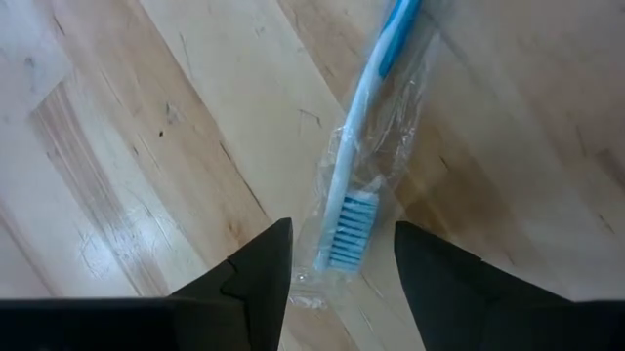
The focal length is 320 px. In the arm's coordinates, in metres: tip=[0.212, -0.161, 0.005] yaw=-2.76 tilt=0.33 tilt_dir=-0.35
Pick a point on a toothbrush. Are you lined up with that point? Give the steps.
Toothbrush: pixel (350, 213)
Going straight down, the gripper lands at: (344, 233)
Offset right in the image ≈ 0.002 m
Offset up in the image ≈ 0.009 m
Image right, in the arm's axes = (cos(yaw), sin(yaw)) = (cos(-2.76), sin(-2.76)) = (-0.928, -0.372)
Image up, in the arm's axes = (-sin(yaw), cos(yaw)) = (0.372, -0.928)
Move = offset right · image right + offset up · image up = 0.002 · (-0.928, -0.372) + 0.009 · (0.372, -0.928) = (0.001, -0.009) m
New position = tip + move = (0.212, -0.161) + (0.001, -0.009) = (0.213, -0.170) m
Distance to move = √(0.001² + (-0.009)²) = 0.009 m
Lined up (within 0.02 m)? 0.009 < 0.02, so yes
